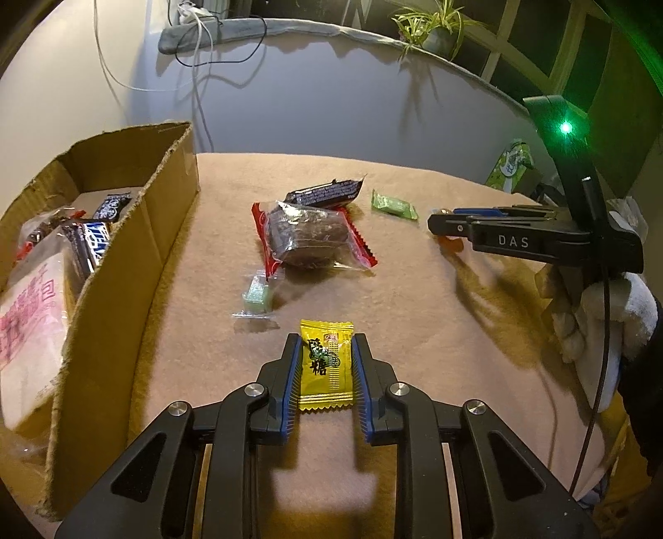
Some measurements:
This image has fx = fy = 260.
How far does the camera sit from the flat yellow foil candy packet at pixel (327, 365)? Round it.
Around 4 inches

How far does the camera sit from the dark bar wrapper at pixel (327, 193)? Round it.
Around 7 inches

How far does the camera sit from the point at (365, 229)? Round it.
Around 8 inches

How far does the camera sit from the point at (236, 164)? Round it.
Around 9 inches

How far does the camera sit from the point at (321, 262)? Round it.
Around 6 inches

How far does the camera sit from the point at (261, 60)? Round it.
Around 17 inches

